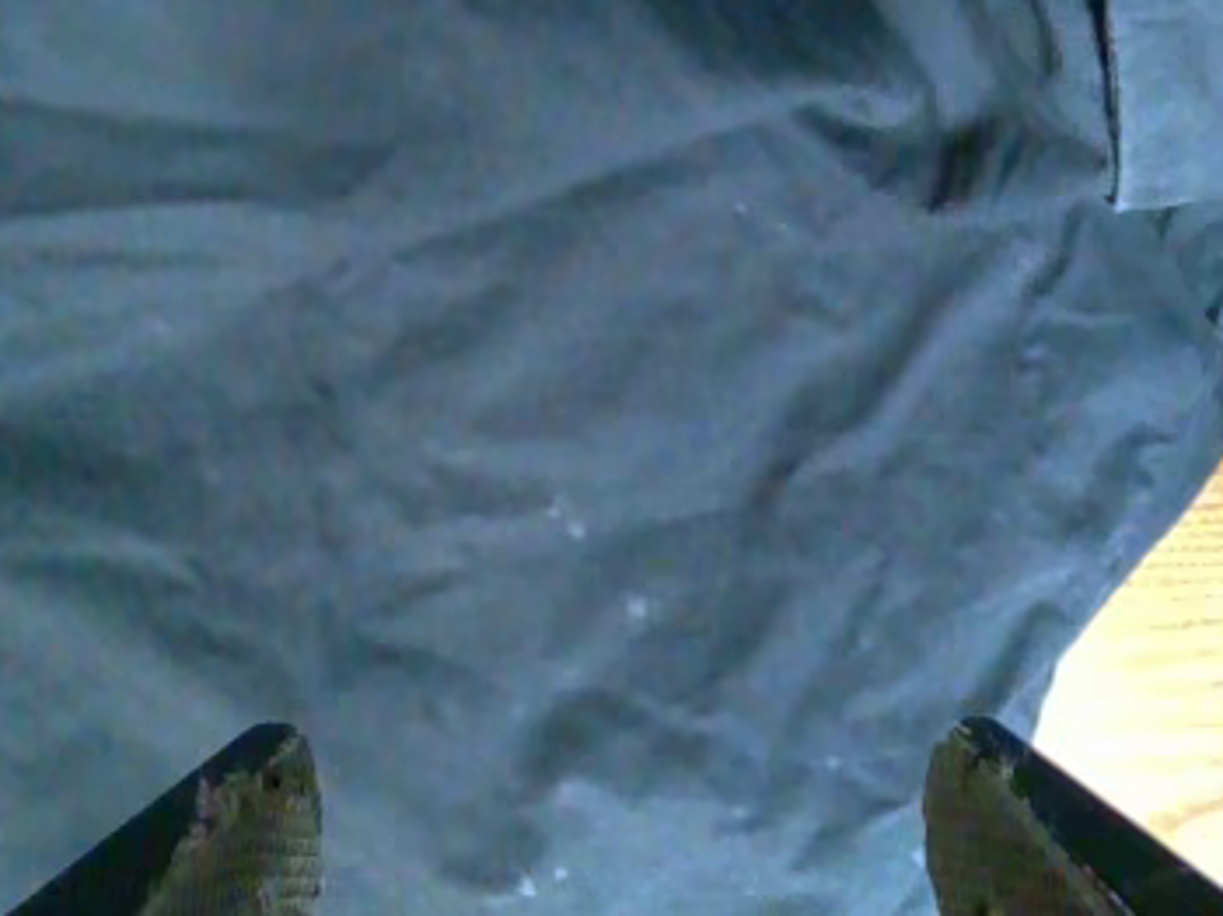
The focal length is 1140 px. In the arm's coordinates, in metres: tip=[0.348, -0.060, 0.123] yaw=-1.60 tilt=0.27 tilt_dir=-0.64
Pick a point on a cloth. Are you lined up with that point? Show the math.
Cloth: at (403, 305)
Spot straight below the gripper: (516, 392)
Offset right in the picture ≈ -0.022 m
Offset up in the picture ≈ 0.017 m
Picture right, in the arm's axes = (cos(yaw), sin(yaw)) = (cos(-1.60), sin(-1.60)) = (-0.029, -1.000)
Picture up, in the arm's axes = (-sin(yaw), cos(yaw)) = (1.000, -0.029)
Move = offset right × picture right + offset up × picture up = -0.022 × (-0.029, -1.000) + 0.017 × (1.000, -0.029) = (0.018, 0.022) m
Target = tip + move = (0.348, -0.060) + (0.018, 0.022) = (0.366, -0.038) m
Length of the move = √(0.018² + 0.022²) = 0.028 m
Lined up (within 0.02 m)? 0.028 ≥ 0.02, so no
